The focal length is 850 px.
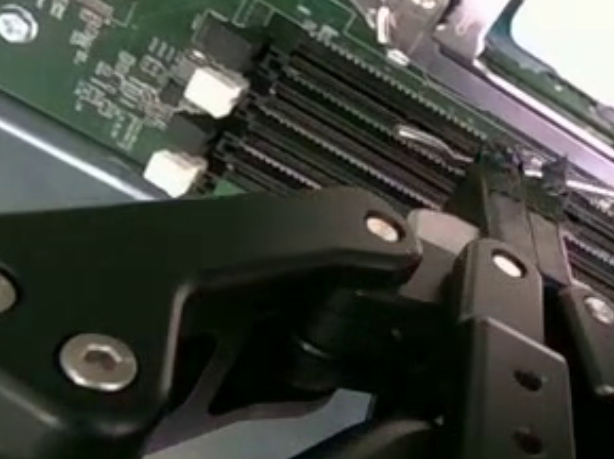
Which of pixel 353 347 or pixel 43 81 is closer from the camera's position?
pixel 353 347

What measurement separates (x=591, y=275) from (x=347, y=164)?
61 millimetres

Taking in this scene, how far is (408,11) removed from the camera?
0.16 m

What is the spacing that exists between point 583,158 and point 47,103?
11.3 centimetres

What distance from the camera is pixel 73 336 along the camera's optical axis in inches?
3.03

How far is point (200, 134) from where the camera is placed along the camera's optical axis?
0.17m

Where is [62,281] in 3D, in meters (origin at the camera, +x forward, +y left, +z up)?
(0.083, 0.022, -0.005)

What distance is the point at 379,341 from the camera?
0.360 ft

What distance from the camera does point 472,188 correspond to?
5.86 inches

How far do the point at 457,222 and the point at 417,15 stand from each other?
0.149 ft

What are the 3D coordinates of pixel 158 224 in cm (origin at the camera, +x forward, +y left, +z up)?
(9.6, 1.6, 0.0)

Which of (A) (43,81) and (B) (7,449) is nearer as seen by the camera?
(B) (7,449)

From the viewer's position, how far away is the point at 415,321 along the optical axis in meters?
0.11

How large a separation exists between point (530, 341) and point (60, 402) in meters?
0.05

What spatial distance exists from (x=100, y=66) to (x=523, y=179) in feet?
0.29

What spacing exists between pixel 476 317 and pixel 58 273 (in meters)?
0.05

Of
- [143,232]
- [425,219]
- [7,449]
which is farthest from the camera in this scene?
[425,219]

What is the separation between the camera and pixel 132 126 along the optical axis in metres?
0.19

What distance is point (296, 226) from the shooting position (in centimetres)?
10.6

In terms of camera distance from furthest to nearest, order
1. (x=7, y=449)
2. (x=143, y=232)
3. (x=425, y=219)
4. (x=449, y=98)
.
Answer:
(x=449, y=98) > (x=425, y=219) > (x=143, y=232) > (x=7, y=449)

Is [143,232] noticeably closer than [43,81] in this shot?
Yes

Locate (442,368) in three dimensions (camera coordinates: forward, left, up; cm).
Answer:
(9.7, -1.6, -1.6)

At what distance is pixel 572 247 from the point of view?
18.3 cm
